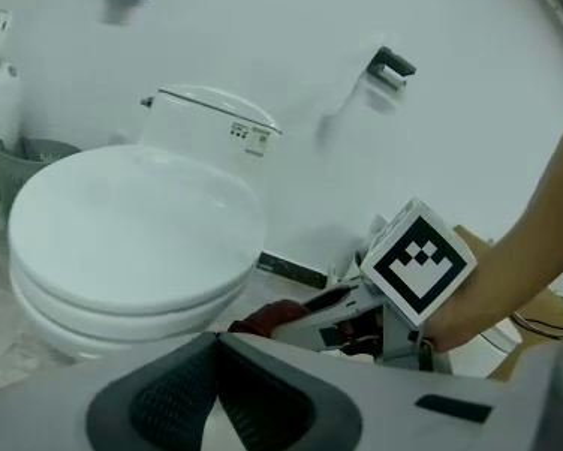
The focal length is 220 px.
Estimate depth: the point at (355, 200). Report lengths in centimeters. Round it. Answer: The camera is 107 cm from the point at (355, 200).
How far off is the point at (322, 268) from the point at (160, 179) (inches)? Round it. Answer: They're about 40 in apart.
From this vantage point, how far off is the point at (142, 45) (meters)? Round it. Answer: Close to 0.66 m.
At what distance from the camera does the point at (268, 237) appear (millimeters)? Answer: About 1082 mm from the camera.
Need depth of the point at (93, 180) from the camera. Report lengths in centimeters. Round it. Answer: 22 cm.
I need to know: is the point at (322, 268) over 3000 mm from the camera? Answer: No.
